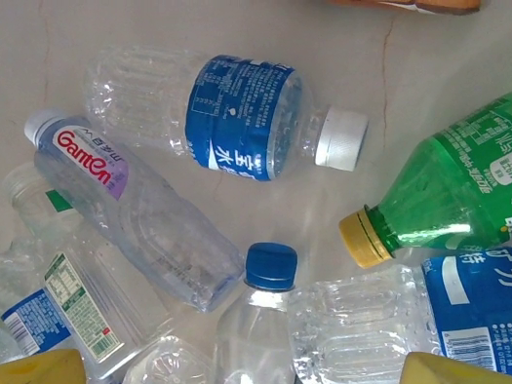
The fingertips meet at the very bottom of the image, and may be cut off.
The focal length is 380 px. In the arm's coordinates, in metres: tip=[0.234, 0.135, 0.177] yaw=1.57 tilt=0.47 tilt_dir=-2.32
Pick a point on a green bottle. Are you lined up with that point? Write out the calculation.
Green bottle: at (472, 189)
Spot straight below the gripper: (332, 249)
Error right in the picture: about 0.065 m
Error up in the picture: about 0.041 m
Picture right, in the arm's axes = (cos(yaw), sin(yaw)) = (cos(1.57), sin(1.57)) = (0.001, 1.000)
Picture up, in the arm's axes = (-sin(yaw), cos(yaw)) = (-1.000, 0.001)
Move = error right * picture right + error up * picture up = 0.065 * (0.001, 1.000) + 0.041 * (-1.000, 0.001) = (-0.041, 0.065) m
Target = tip + move = (0.234, 0.135) + (-0.041, 0.065) = (0.193, 0.200) m
Distance to move = sqrt((-0.041)^2 + 0.065^2) = 0.077 m
Lined up (within 0.02 m)? 0.077 >= 0.02, so no
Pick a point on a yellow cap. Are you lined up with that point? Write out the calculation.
Yellow cap: at (362, 241)
Spot straight below the gripper: (332, 249)
Error right in the picture: about 0.020 m
Error up in the picture: about 0.014 m
Picture right, in the arm's axes = (cos(yaw), sin(yaw)) = (cos(1.57), sin(1.57)) = (0.001, 1.000)
Picture up, in the arm's axes = (-sin(yaw), cos(yaw)) = (-1.000, 0.001)
Move = error right * picture right + error up * picture up = 0.020 * (0.001, 1.000) + 0.014 * (-1.000, 0.001) = (-0.014, 0.020) m
Target = tip + move = (0.234, 0.135) + (-0.014, 0.020) = (0.220, 0.155) m
Distance to move = sqrt((-0.014)^2 + 0.020^2) = 0.024 m
Lined up (within 0.02 m)? 0.024 >= 0.02, so no
